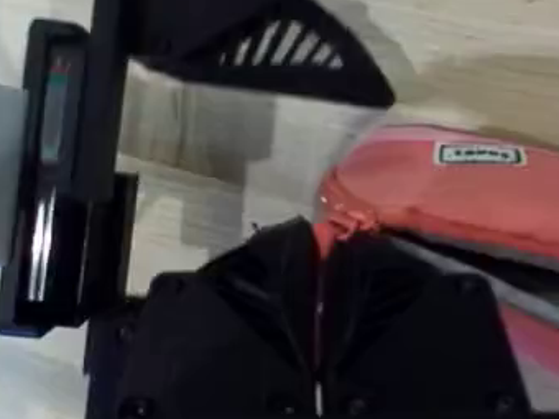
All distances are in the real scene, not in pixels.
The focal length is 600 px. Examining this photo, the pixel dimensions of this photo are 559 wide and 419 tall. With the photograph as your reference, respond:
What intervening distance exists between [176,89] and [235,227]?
85 millimetres

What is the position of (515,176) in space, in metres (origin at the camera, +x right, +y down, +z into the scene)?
(0.091, -0.013, 0.228)

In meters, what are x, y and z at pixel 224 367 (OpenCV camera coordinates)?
(-0.011, 0.032, 0.124)

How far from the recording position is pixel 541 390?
30.1 centimetres

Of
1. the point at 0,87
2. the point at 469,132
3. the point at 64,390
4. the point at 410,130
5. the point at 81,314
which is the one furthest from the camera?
the point at 64,390

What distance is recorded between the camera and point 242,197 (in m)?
0.338

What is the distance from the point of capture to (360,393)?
0.117 m

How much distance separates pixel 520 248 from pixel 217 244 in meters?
0.182

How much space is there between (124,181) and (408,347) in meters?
0.145

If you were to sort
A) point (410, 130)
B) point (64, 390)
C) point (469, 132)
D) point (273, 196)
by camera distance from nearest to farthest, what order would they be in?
point (410, 130), point (469, 132), point (273, 196), point (64, 390)

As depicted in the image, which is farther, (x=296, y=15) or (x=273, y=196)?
(x=273, y=196)

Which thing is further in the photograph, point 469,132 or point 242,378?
point 469,132

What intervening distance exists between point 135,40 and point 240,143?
135 mm

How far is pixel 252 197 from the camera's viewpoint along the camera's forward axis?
0.337 metres

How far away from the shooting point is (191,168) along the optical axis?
346 millimetres

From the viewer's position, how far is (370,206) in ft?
0.715

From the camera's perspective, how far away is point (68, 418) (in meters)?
0.389

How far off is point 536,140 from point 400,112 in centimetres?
6.9

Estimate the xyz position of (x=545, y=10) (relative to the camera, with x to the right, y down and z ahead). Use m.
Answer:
(0.128, -0.096, 0.281)

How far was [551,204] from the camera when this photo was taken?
216 millimetres

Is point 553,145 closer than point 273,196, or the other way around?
point 553,145

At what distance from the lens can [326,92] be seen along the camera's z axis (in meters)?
0.228

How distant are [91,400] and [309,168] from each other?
0.163 metres
